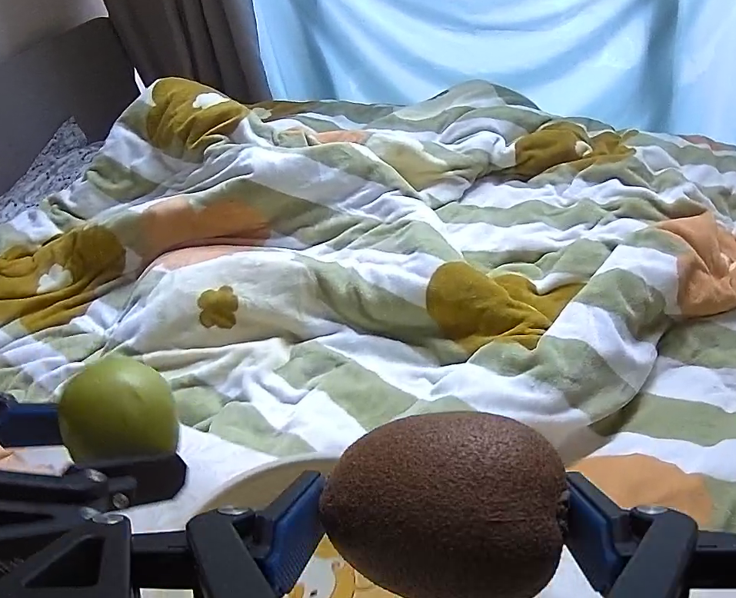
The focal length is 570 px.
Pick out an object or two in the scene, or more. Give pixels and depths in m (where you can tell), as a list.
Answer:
- bowl [269,478]
- brown kiwi [446,509]: 0.106 m

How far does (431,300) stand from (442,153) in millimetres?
400

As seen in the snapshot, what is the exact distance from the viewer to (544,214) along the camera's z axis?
84.4cm

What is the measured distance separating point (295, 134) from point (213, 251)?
282 millimetres

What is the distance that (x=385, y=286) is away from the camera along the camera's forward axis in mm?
715

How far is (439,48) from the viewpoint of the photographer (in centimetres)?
132.3

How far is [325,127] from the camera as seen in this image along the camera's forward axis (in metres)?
1.15

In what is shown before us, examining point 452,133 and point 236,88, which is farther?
point 236,88

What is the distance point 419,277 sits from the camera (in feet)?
2.30

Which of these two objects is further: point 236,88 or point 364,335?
point 236,88

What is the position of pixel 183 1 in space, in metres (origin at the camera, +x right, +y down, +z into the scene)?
(-0.490, -0.764, 1.281)

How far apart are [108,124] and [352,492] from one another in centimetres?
162.0

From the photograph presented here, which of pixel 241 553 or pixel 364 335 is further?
pixel 364 335

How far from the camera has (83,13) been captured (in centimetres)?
137.7

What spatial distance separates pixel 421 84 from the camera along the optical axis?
4.599ft

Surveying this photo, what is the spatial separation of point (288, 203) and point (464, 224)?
0.28 metres

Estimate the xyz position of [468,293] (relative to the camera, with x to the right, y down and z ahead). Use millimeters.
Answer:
(117, -7, 663)

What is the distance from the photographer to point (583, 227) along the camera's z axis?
78.8 cm
